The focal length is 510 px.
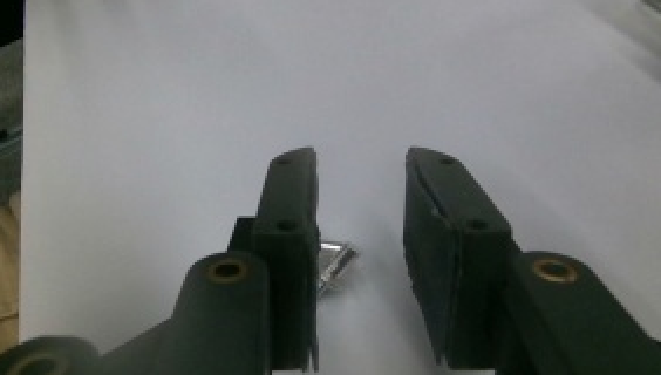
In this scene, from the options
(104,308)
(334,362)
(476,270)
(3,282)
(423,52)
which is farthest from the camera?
(3,282)

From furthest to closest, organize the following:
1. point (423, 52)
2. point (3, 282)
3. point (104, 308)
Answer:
point (3, 282), point (423, 52), point (104, 308)

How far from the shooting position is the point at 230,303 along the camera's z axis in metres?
0.063

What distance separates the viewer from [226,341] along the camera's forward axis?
0.188 feet

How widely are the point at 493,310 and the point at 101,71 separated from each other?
0.614 feet

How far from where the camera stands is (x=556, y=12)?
16.6cm

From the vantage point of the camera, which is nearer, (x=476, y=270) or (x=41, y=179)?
(x=476, y=270)

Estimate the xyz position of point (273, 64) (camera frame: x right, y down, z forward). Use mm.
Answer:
(-21, -45, 183)

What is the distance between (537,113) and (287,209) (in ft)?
0.314

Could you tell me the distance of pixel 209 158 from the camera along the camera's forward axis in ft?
0.541

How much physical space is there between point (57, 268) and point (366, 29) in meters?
0.130

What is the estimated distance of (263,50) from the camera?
0.189 m

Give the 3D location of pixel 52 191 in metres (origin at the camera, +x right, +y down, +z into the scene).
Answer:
(-0.096, 0.001, 0.173)

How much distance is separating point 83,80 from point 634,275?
0.201m

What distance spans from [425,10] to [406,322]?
0.113m

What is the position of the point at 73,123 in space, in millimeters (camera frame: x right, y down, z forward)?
(-98, -25, 190)

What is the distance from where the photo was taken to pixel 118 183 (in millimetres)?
168

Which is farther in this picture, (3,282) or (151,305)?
(3,282)

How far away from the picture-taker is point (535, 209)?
0.131 metres

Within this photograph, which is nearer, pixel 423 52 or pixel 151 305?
pixel 151 305

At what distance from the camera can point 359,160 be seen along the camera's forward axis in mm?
151

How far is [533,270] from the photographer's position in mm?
65

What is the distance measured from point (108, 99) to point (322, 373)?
13.5cm
